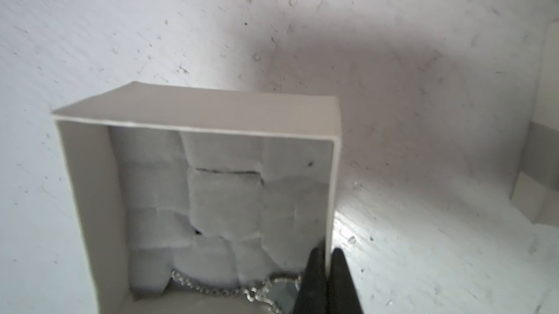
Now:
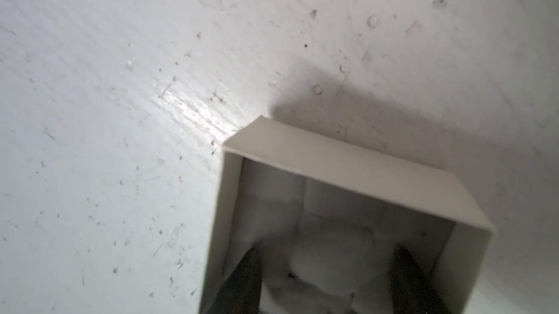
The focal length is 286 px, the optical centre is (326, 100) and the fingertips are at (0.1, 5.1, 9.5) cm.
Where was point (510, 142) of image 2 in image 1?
[402, 85]
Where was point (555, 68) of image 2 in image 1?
[426, 26]
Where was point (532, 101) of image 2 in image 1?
[413, 52]
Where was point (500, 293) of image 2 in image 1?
[411, 212]
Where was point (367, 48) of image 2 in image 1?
[290, 22]
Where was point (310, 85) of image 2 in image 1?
[251, 54]
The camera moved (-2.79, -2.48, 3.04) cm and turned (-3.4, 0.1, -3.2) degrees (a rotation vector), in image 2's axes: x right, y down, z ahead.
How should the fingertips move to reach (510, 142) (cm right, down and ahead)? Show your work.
Match in image 1: (402, 85)
Lens distortion: small
With the camera's turn undone = (402, 85) rotated by (3.4, -0.1, 3.2) degrees = (403, 72)
Disparity in x = 403 − 510 = -107 px
Pixels from centre = 403 − 326 = 77 px
Depth = (focal length × move right − pixels from centre × move ahead) ÷ disparity = (286 × (-2.79) − 77 × 3.04) ÷ (-107) = (-797.94 − 234.08) ÷ (-107) = -1032.02 ÷ (-107) = 9.6 cm
Right of the camera = (x − centre x) × depth ÷ focal length = (510 − 326) × 9.6 ÷ 286 = 6.2 cm
Down from the camera = (y − centre y) × depth ÷ focal length = (142 − 100) × 9.6 ÷ 286 = 1.4 cm
From the fingertips = (right, down, depth) − fingertips = (6.2, 1.4, 9.6) − (0.1, 5.1, 9.5) = (6.1, -3.7, 0.1) cm
Would the fingertips close on that exact spot? no
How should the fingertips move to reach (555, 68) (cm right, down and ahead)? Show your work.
Match in image 1: (426, 26)
Lens distortion: small
With the camera's turn undone = (426, 26) rotated by (3.4, -0.1, 3.2) degrees = (432, 13)
Disparity in x = 432 − 555 = -123 px
Pixels from centre = 432 − 326 = 106 px
Depth = (focal length × move right − pixels from centre × move ahead) ÷ disparity = (286 × (-2.79) − 106 × 3.04) ÷ (-123) = (-797.94 − 322.24) ÷ (-123) = -1120.18 ÷ (-123) = 9.1 cm
Right of the camera = (x − centre x) × depth ÷ focal length = (555 − 326) × 9.1 ÷ 286 = 7.3 cm
Down from the camera = (y − centre y) × depth ÷ focal length = (68 − 100) × 9.1 ÷ 286 = -1.0 cm
From the fingertips = (right, down, depth) − fingertips = (7.3, -1.0, 9.1) − (0.1, 5.1, 9.5) = (7.2, -6.1, -0.4) cm
Would the fingertips close on that exact spot? no
